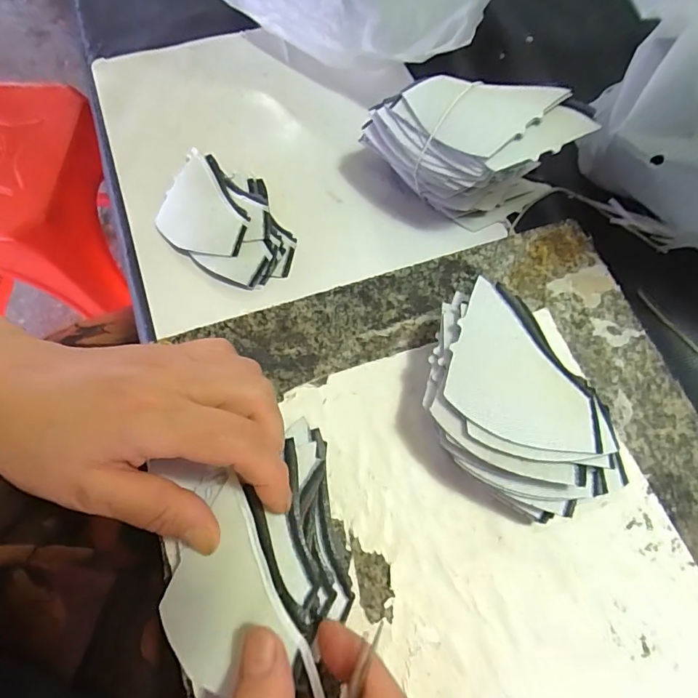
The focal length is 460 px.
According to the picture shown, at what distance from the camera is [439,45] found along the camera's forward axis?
12.38 inches

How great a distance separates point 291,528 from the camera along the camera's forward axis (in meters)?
0.221

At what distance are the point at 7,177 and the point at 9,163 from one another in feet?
0.078

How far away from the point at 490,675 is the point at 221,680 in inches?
4.82

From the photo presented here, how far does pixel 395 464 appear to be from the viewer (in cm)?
25.0

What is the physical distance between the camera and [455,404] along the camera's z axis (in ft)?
0.704

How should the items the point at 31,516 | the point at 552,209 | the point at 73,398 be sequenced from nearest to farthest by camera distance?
the point at 73,398 → the point at 31,516 → the point at 552,209

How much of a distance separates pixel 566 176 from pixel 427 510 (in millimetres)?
281

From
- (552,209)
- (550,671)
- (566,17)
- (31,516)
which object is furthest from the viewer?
(566,17)

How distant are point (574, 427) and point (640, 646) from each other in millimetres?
113

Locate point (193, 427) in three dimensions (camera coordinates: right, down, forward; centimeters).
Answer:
(-6.4, 3.3, 18.9)

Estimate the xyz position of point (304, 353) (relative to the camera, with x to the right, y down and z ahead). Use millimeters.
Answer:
(-27, 3, 275)

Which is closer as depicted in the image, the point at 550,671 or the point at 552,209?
the point at 550,671

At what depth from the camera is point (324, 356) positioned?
0.899 ft

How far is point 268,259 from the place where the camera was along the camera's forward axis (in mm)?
322

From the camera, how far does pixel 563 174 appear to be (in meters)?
0.358

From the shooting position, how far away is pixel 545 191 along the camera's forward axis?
1.102ft

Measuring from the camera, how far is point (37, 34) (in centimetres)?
152.2

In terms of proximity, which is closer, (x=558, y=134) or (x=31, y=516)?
(x=558, y=134)

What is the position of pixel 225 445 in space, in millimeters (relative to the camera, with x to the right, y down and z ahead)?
(-51, 40, 190)

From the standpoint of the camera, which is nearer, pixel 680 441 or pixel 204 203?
pixel 680 441

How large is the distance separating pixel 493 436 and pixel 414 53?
281 mm

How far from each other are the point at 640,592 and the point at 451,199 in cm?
25.3
